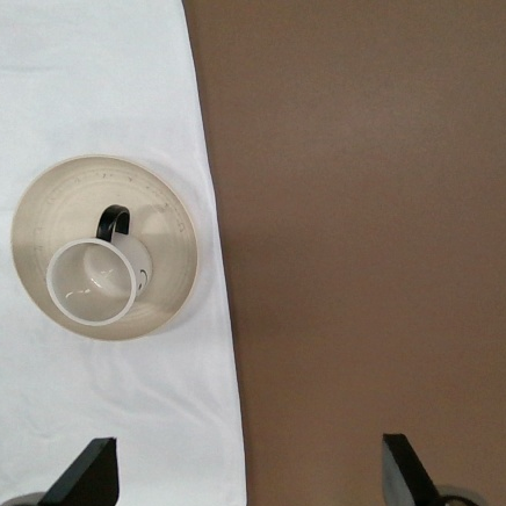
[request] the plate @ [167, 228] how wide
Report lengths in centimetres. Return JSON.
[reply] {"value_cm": 22.2}
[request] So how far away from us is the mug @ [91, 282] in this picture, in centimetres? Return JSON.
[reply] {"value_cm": 56.3}
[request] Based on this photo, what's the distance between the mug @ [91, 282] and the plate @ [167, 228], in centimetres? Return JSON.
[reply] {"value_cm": 12.2}
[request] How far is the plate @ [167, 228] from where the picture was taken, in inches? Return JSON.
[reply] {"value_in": 21.5}
